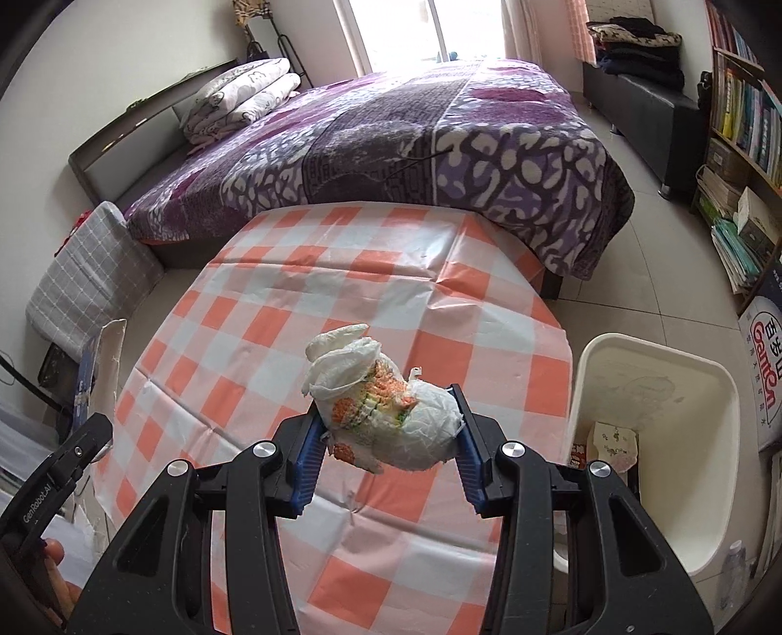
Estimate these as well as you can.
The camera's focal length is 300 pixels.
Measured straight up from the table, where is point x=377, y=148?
about 2.7 inches
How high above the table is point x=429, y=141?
about 2.8 inches
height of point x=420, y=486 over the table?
about 0.0 inches
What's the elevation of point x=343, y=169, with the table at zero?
about 1.7 inches
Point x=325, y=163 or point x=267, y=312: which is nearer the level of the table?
point x=267, y=312
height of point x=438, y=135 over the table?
about 3.0 inches
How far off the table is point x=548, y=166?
about 1.9 inches
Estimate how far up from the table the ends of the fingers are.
about 5.0 inches
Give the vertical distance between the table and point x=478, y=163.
about 1.7 inches
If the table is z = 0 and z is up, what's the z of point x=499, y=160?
about 1.9 inches
